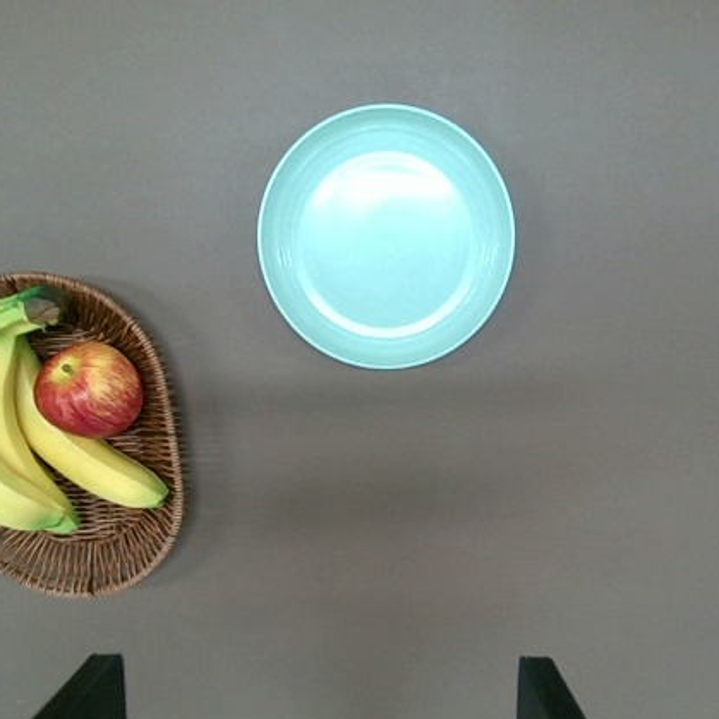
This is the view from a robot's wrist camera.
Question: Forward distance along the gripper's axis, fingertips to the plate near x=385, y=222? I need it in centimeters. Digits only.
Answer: 38

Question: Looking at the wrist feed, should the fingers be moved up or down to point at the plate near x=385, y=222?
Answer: up

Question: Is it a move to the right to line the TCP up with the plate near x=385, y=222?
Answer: Yes

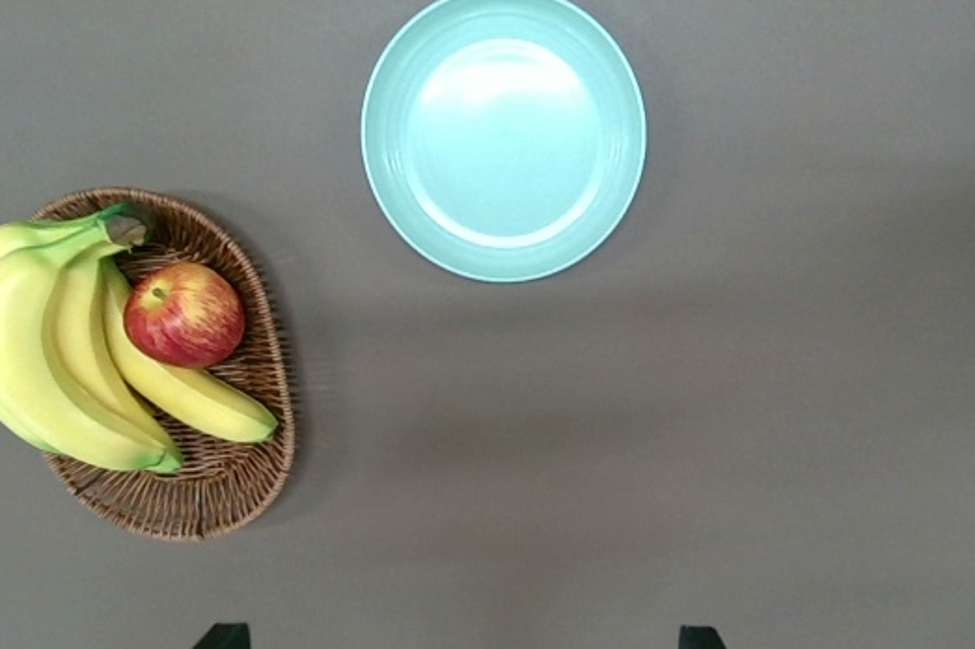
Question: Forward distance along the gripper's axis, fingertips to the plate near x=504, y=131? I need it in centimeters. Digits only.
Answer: 37

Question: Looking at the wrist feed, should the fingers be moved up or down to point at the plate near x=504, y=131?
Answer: up

